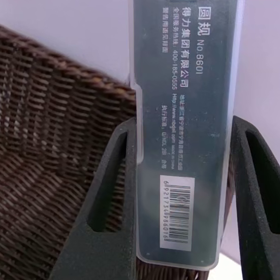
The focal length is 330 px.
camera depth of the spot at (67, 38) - 264 millimeters.
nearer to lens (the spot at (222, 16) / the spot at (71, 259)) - The spot at (71, 259).
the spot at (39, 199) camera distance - 268 millimeters.
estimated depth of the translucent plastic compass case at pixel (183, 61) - 95 millimeters.
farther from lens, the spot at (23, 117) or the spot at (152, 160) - The spot at (23, 117).
